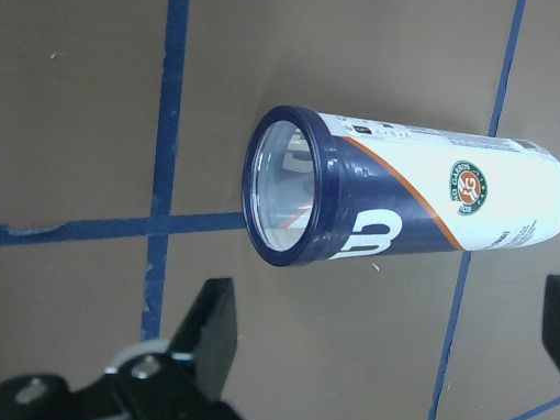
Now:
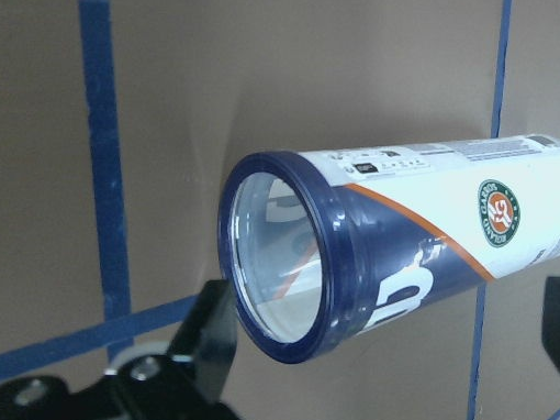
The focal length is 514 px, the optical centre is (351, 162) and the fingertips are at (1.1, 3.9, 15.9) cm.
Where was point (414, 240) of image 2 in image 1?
[390, 189]
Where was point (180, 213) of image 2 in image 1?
[218, 145]
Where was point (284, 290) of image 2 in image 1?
[289, 222]
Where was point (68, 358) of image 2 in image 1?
[120, 237]
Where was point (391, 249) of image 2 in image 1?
[370, 191]
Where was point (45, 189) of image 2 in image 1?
[125, 107]
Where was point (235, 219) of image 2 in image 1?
[259, 155]
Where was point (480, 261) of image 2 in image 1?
[445, 222]
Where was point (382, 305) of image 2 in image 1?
[357, 232]
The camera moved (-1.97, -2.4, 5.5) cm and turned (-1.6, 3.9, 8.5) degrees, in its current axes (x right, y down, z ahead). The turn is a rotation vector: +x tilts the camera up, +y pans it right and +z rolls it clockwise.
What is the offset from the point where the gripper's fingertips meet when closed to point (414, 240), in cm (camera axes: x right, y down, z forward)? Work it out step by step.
Match in image 1: (390, 189)
Lens distortion: small
With the camera's turn undone = (390, 189) rotated by (1.6, -3.9, -8.5) degrees = (358, 171)
Shift in y = 171 - 240 = -69 px
Pixels from centre = 171 - 162 = 9 px
Depth = (focal length × move down - pixels from centre × move ahead) / shift = (514 × (-2.4) - 9 × 5.5) / (-69) = (-1233.6 - 49.5) / (-69) = -1283.1 / (-69) = 18.6 cm
Right of the camera = (x - centre x) × depth / focal length = (414 - 351) × 18.6 / 514 = 2.3 cm
Down from the camera = (y - centre y) × depth / focal length = (240 - 162) × 18.6 / 514 = 2.8 cm
Offset = (right, down, depth) - fingertips = (2.3, 2.8, 18.6) - (1.1, 3.9, 15.9) = (1.2, -1.1, 2.7) cm
Between the fingers? no
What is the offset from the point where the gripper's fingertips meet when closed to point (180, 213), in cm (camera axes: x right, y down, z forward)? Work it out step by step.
Match in image 1: (218, 145)
Lens distortion: small
With the camera's turn undone = (218, 145) rotated by (1.6, -3.9, -8.5) degrees = (178, 153)
Shift in y = 153 - 213 = -60 px
Pixels from centre = 153 - 162 = -9 px
Depth = (focal length × move down - pixels from centre × move ahead) / shift = (514 × (-2.4) - (-9) × 5.5) / (-60) = (-1233.6 - (-49.5)) / (-60) = -1184.1 / (-60) = 19.7 cm
Right of the camera = (x - centre x) × depth / focal length = (180 - 351) × 19.7 / 514 = -6.6 cm
Down from the camera = (y - centre y) × depth / focal length = (213 - 162) × 19.7 / 514 = 2.0 cm
Offset = (right, down, depth) - fingertips = (-6.6, 2.0, 19.7) - (1.1, 3.9, 15.9) = (-7.7, -1.9, 3.8) cm
Between the fingers? no
